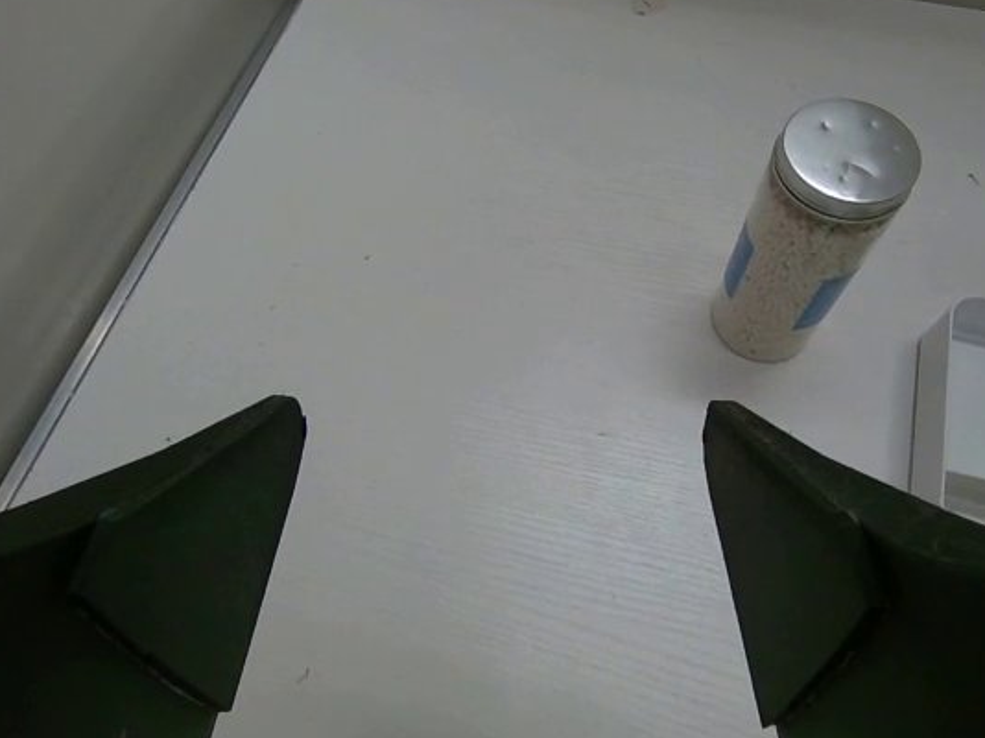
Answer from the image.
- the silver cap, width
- Roughly 6 centimeters
